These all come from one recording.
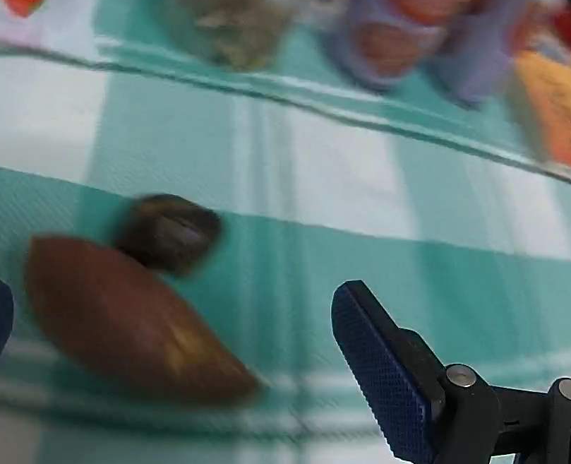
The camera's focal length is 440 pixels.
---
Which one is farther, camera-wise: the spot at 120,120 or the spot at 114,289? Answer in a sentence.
Comparing how far the spot at 120,120 and the spot at 114,289 are from the camera, the farther is the spot at 120,120.
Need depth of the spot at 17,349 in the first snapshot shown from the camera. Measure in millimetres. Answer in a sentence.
The spot at 17,349 in the first snapshot shown sits 129 millimeters from the camera.
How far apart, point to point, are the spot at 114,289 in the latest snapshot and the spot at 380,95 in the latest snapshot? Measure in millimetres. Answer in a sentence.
Measured point to point, the spot at 114,289 in the latest snapshot and the spot at 380,95 in the latest snapshot are 226 millimeters apart.
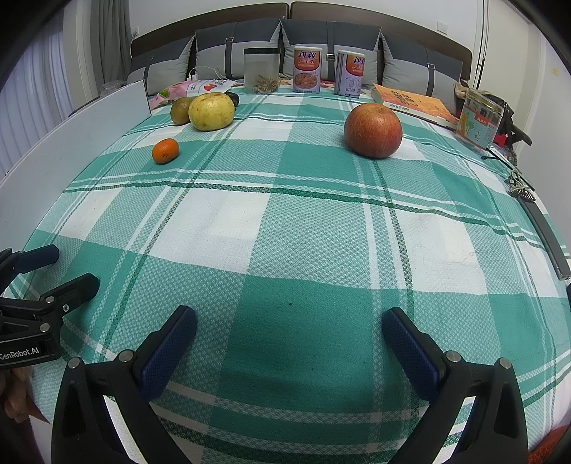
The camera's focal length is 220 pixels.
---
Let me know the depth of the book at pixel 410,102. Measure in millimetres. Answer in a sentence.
The book at pixel 410,102 has a depth from the camera of 378 millimeters.
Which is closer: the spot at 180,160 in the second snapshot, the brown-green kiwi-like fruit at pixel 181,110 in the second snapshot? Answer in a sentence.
Between the spot at 180,160 in the second snapshot and the brown-green kiwi-like fruit at pixel 181,110 in the second snapshot, the one that comes first in depth is the spot at 180,160 in the second snapshot.
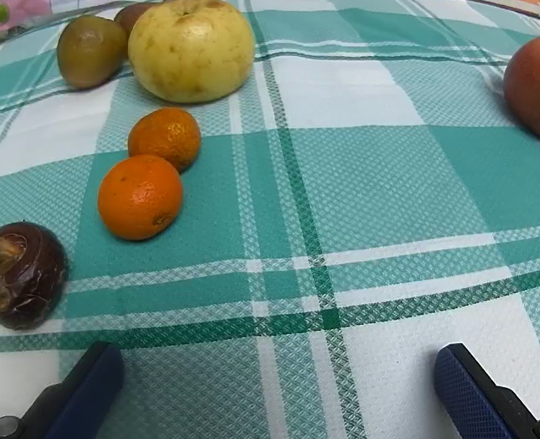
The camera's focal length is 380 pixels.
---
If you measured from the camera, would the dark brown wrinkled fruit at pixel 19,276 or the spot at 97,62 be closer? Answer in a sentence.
Between the dark brown wrinkled fruit at pixel 19,276 and the spot at 97,62, the one closer to the camera is the dark brown wrinkled fruit at pixel 19,276.
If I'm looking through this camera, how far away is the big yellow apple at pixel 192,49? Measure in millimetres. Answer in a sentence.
By my estimate, the big yellow apple at pixel 192,49 is 165 millimeters from the camera.
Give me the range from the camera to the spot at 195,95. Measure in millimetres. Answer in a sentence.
The distance from the camera to the spot at 195,95 comes out to 184 millimeters.
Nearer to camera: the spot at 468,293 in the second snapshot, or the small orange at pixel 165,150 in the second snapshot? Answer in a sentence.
The spot at 468,293 in the second snapshot and the small orange at pixel 165,150 in the second snapshot differ in depth, and the closer of them is the spot at 468,293 in the second snapshot.
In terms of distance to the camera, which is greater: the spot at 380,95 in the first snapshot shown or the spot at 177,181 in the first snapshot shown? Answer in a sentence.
Between the spot at 380,95 in the first snapshot shown and the spot at 177,181 in the first snapshot shown, the object deeper in the scene is the spot at 380,95 in the first snapshot shown.
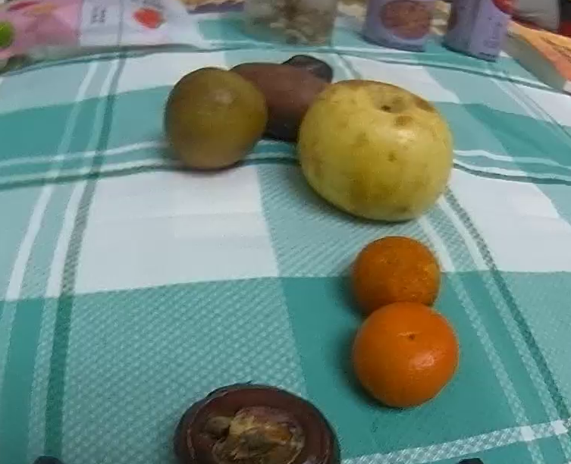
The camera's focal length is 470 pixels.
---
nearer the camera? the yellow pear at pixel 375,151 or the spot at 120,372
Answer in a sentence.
Measured from the camera, the closer of the yellow pear at pixel 375,151 and the spot at 120,372 is the spot at 120,372.
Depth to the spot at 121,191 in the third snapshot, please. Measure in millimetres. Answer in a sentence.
The spot at 121,191 in the third snapshot appears at a camera distance of 126 millimeters.
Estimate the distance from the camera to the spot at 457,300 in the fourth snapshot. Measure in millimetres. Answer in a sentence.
Seen from the camera, the spot at 457,300 in the fourth snapshot lies at a depth of 174 millimeters.
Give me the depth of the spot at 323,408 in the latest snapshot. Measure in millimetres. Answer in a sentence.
The camera is separated from the spot at 323,408 in the latest snapshot by 134 millimeters.
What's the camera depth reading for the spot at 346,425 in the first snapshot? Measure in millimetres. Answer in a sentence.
The picture puts the spot at 346,425 in the first snapshot at a depth of 165 millimeters.
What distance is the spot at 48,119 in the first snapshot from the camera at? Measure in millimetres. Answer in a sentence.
Along the camera's viewing axis, the spot at 48,119 in the first snapshot is 176 millimeters out.
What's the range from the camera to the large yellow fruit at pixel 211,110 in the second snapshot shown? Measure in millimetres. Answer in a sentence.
Measured from the camera, the large yellow fruit at pixel 211,110 in the second snapshot shown is 236 millimeters away.
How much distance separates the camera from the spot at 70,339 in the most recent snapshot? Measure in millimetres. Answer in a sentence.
From the lens, the spot at 70,339 in the most recent snapshot is about 144 millimeters away.
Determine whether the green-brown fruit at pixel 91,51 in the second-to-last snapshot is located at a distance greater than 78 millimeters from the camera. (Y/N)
Y.
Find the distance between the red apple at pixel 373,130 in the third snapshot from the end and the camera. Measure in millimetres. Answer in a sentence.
By my estimate, the red apple at pixel 373,130 in the third snapshot from the end is 187 millimeters from the camera.
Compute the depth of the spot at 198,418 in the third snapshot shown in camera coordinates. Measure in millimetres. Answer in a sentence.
The spot at 198,418 in the third snapshot shown is at a depth of 97 millimeters.
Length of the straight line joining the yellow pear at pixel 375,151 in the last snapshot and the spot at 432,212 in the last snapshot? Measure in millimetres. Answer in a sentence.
The direct distance between the yellow pear at pixel 375,151 in the last snapshot and the spot at 432,212 in the last snapshot works out to 55 millimeters.
